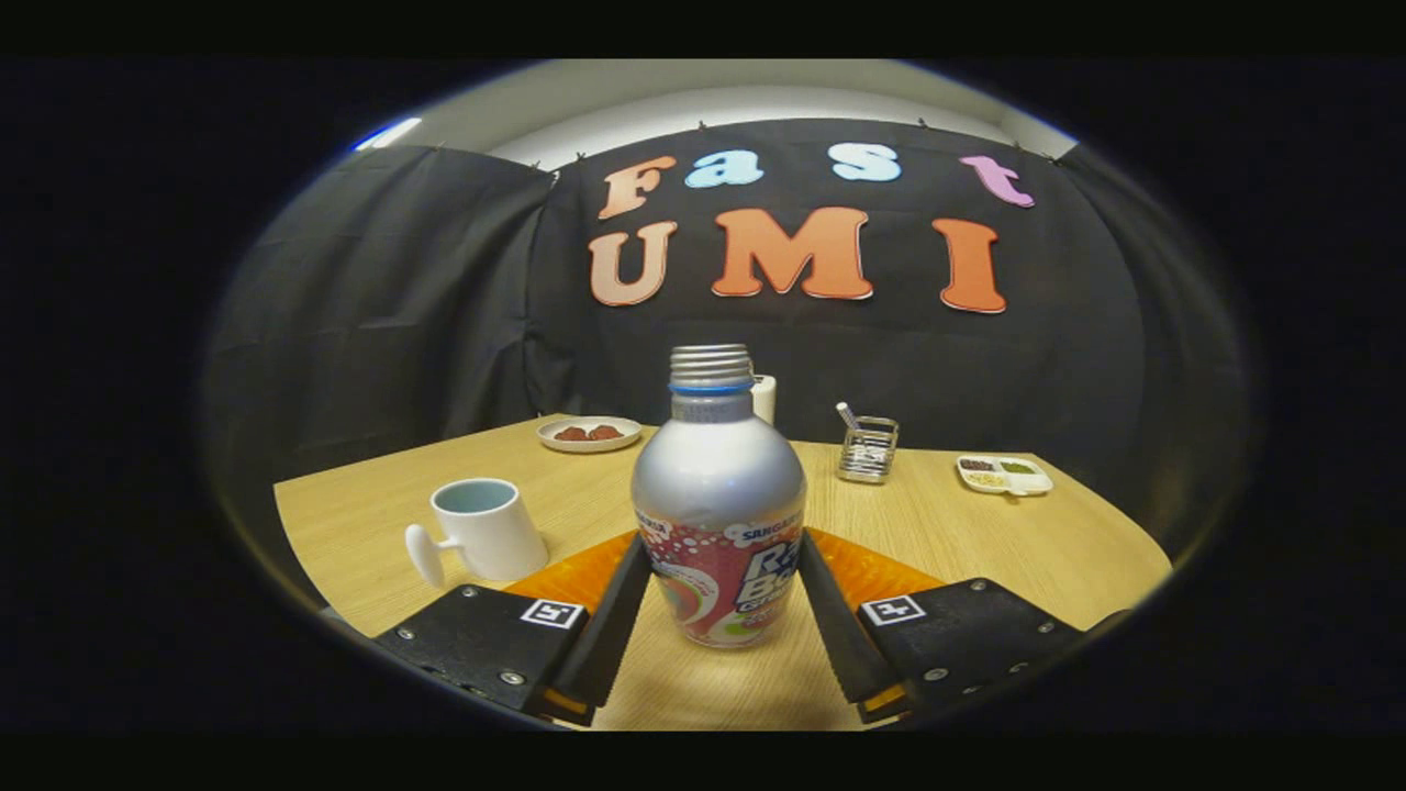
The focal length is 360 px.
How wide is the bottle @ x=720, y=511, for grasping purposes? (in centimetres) ~5.8 centimetres
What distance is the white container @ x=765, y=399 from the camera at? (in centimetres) ~52.4 centimetres
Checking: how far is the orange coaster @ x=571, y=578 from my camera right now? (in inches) ~4.0 inches
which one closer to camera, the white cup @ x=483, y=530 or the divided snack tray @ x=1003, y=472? The white cup
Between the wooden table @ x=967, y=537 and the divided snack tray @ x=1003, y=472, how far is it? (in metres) ~0.269 metres
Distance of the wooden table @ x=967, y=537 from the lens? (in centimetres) ~32.5 centimetres
